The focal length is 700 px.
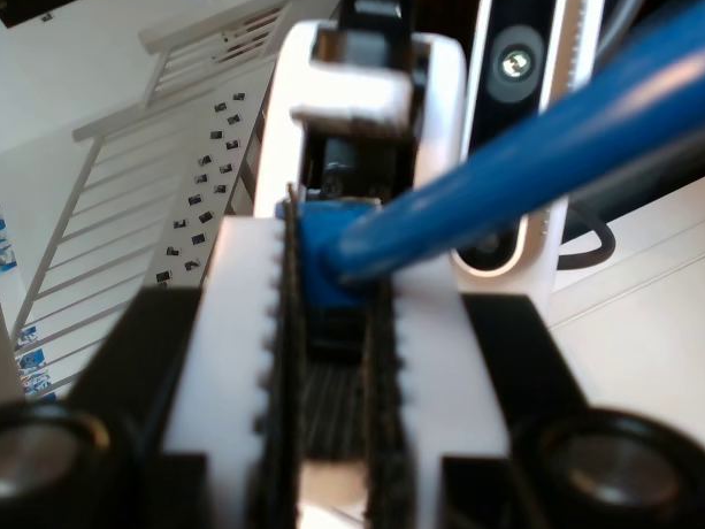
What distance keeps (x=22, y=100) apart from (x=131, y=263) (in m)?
0.763

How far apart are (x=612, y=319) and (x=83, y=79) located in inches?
83.97

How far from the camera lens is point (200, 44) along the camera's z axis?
277.3 cm

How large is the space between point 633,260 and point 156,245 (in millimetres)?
1724

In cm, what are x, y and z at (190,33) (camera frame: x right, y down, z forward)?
(-63.3, -90.1, 275.4)

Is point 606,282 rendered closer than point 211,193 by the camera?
Yes

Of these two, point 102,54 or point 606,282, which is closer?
point 606,282

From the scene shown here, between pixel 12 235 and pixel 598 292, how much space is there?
204.3 centimetres

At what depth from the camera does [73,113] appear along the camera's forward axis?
2.671 metres

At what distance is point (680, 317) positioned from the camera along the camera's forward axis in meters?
1.491

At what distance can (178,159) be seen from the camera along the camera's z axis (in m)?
2.680

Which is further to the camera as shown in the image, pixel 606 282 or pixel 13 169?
pixel 13 169

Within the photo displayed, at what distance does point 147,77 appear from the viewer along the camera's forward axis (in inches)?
106.34

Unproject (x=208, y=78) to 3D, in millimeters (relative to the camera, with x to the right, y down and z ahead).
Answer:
(-559, -723, 2740)

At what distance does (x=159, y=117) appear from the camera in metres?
2.707

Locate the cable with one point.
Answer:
(531, 152)

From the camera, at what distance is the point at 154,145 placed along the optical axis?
268.6 centimetres

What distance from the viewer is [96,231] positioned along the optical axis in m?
2.591
